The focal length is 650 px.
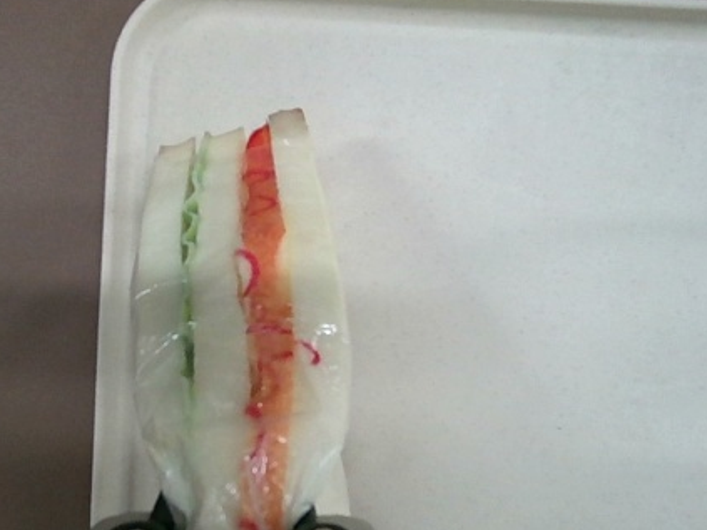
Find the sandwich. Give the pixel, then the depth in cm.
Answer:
[241,372], 13.9 cm

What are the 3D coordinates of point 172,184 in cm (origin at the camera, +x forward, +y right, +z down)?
(17.9, -5.1, -2.3)

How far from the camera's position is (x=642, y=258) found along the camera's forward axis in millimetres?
229

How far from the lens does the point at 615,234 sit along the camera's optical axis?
22.8cm

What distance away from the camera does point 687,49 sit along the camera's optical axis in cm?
22.5

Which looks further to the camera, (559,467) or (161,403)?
(559,467)

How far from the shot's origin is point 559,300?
0.752 feet

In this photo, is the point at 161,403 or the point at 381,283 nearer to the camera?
the point at 161,403

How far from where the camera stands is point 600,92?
22.5 centimetres

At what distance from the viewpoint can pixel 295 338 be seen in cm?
14.5

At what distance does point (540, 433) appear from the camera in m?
0.23

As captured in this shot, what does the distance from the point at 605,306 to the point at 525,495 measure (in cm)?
7.2

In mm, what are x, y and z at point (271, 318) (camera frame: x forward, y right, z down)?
(147, -19, 12)

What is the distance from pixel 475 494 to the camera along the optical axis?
0.766ft

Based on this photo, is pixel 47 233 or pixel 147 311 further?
pixel 47 233

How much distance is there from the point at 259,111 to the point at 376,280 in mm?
71

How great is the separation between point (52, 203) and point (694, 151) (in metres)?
0.22
